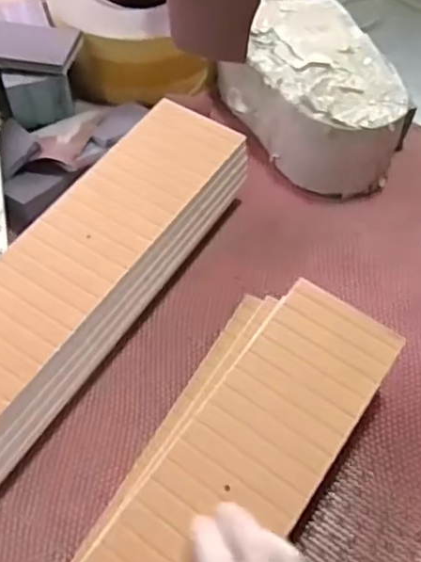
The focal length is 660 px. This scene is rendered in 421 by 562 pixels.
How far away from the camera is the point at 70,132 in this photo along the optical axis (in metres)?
0.78

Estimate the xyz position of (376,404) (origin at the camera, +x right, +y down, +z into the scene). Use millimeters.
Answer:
(165, 121, 669)

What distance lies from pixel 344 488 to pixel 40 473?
28.2cm

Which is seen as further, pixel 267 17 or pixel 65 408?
pixel 267 17

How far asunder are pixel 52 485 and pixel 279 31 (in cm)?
57.0

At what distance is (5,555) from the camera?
0.59 metres

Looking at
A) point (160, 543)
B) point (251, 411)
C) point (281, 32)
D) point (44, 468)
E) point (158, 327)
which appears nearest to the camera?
point (160, 543)

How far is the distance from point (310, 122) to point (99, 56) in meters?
0.30

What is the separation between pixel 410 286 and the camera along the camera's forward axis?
73.3 centimetres

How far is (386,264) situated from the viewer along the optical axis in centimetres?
75.4

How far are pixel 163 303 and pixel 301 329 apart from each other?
0.587 feet

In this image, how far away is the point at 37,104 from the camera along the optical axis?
795 mm

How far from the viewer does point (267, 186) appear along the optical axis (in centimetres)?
80.9

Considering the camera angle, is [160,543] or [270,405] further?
[270,405]

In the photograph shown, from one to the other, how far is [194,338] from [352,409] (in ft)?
0.64

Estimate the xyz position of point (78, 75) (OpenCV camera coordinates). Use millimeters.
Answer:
(-174, -271, 856)

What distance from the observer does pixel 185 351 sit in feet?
2.27

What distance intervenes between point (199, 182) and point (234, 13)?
8.03 inches

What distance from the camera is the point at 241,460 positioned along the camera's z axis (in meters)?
0.55

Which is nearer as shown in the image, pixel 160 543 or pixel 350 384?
pixel 160 543

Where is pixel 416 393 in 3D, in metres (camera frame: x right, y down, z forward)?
(0.206, 0.111, 0.673)

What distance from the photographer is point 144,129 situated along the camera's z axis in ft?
2.30

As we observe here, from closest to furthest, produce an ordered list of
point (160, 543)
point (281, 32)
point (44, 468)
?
1. point (160, 543)
2. point (44, 468)
3. point (281, 32)
